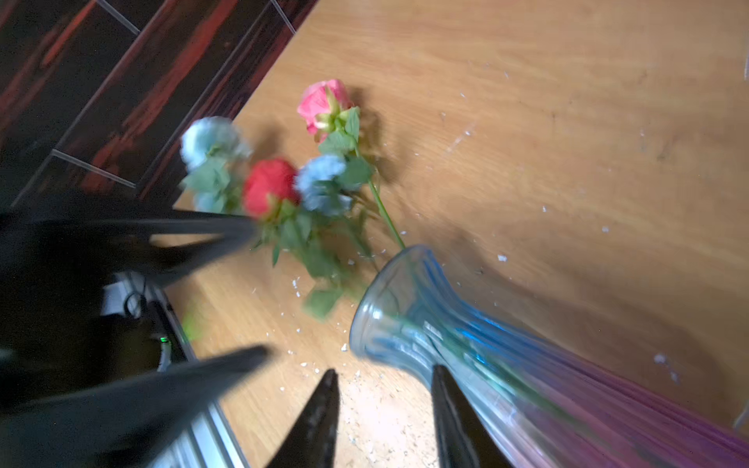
How far ahead, along the approach direction, is the green stem at (375, 192) from the gripper fingers? A rough figure will do. Spell it out.
Twenty-four centimetres
Operator question: how far should I jog the arm left/right and up/down to center on the pale blue ruffled fabric flower at (326, 166)? A rough figure will do. Spell it out.
Left by six centimetres; up by two centimetres
What is the depth gap between the gripper fingertips and the pale blue ruffled fabric flower at (326, 166), along the approach direction only? A rough figure will do. Spell it out.
Twenty-two centimetres
